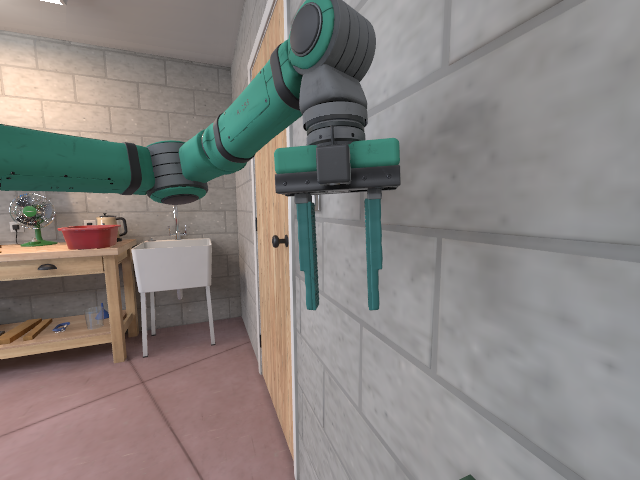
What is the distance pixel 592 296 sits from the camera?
25.9cm

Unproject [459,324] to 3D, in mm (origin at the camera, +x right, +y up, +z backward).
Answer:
(193, -117, -399)

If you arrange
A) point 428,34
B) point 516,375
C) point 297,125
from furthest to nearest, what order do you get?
point 297,125
point 428,34
point 516,375

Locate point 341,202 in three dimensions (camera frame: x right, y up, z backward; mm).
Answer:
(54, 94, -717)

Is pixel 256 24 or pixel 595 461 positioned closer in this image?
pixel 595 461

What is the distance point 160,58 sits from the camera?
2.553m

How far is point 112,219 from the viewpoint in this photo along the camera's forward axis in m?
2.385

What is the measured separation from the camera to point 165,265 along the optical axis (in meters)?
2.209

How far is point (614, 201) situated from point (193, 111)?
3.073 metres

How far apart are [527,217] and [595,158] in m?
0.076

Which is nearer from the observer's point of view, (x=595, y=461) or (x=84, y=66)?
(x=595, y=461)

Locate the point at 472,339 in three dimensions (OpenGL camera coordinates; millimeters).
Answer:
(202, -132, -380)

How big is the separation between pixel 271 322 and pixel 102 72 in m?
2.556

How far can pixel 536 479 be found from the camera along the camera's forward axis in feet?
1.029

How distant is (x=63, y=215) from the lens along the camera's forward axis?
241.3 cm

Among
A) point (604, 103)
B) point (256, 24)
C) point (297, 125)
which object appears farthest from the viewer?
point (256, 24)

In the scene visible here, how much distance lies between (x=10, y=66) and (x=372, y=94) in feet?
10.299

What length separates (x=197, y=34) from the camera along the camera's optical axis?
2.239m

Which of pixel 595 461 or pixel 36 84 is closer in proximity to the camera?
pixel 595 461

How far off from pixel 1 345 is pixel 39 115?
174.3cm

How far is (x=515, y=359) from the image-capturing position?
1.075ft

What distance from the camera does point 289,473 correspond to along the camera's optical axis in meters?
1.262

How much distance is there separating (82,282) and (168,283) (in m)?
0.937
